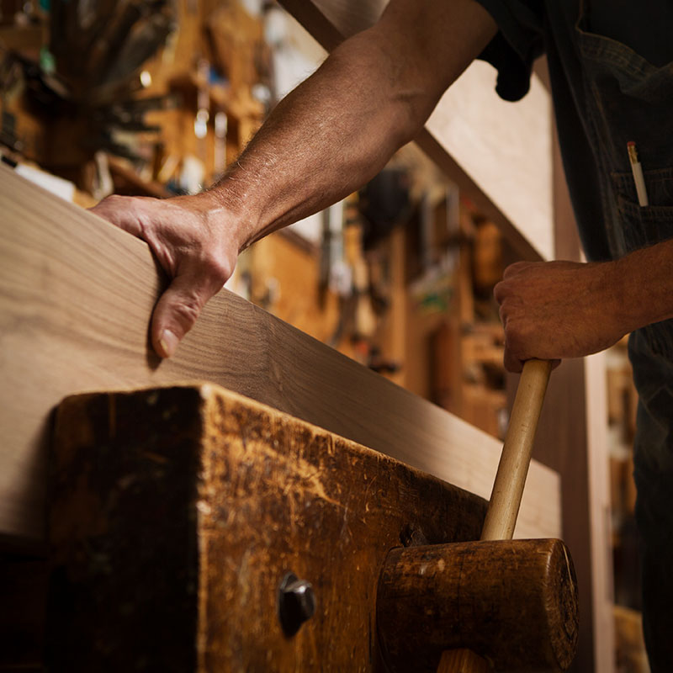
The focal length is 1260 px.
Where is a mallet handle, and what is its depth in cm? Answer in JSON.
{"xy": [516, 451], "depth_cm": 123.7}
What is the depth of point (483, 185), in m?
1.747
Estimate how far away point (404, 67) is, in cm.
144.2
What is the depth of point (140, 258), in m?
0.988
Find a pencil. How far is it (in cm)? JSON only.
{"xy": [638, 174], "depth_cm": 142.9}
